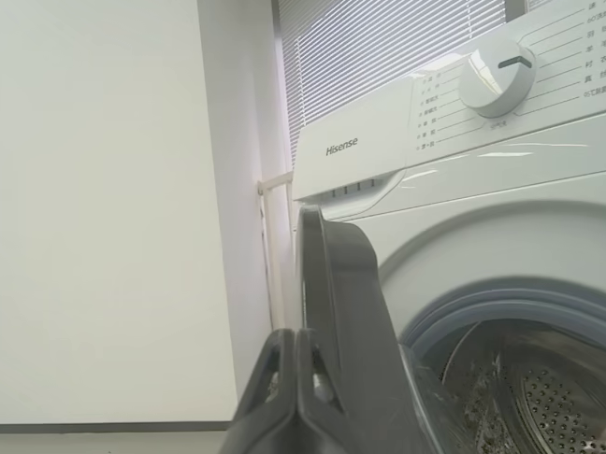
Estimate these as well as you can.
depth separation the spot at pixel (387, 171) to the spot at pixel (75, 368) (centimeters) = 118
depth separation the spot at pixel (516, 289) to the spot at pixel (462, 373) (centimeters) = 8
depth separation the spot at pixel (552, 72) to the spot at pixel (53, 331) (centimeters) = 136
